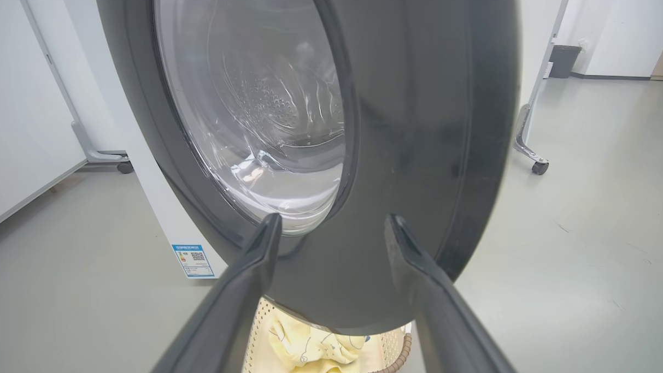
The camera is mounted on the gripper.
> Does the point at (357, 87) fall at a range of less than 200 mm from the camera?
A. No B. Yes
B.
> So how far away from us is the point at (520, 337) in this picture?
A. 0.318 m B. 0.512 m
B.
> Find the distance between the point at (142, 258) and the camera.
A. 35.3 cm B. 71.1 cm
B.
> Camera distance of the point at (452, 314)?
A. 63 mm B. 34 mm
A.
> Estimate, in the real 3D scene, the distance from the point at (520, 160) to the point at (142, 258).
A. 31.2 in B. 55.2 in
B.
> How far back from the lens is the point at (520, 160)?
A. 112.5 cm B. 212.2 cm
A.
